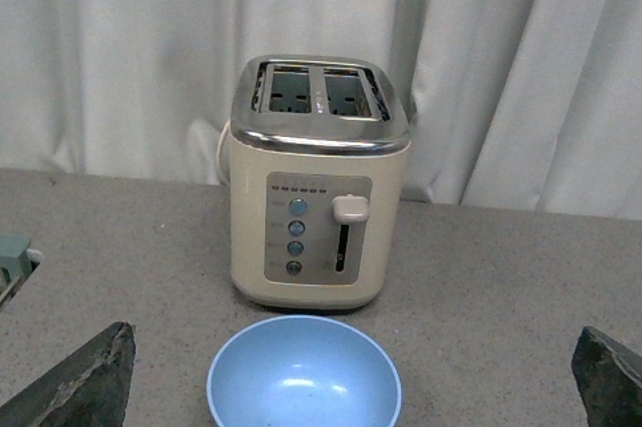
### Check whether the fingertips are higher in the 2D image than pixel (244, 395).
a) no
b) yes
b

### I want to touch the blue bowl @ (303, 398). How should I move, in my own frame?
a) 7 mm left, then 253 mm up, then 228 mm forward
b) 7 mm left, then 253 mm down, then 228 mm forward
b

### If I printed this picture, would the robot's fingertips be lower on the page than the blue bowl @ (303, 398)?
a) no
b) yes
a

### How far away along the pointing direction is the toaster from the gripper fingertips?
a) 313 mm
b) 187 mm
a

